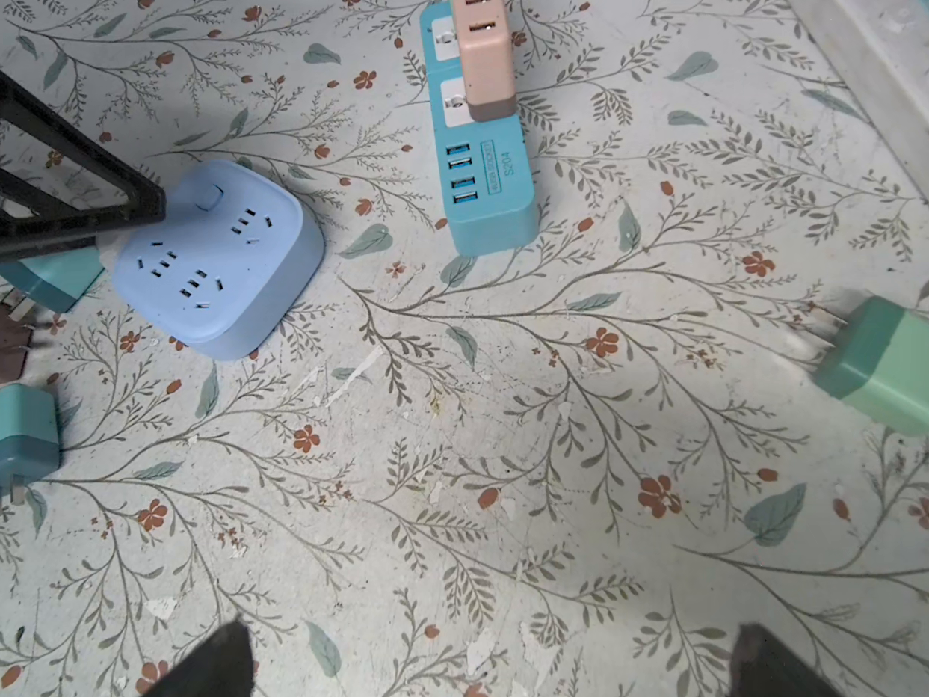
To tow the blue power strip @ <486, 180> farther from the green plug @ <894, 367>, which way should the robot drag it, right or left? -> left
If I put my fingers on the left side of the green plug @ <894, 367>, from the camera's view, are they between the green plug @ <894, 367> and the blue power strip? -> yes
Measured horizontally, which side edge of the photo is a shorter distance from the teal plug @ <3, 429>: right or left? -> left
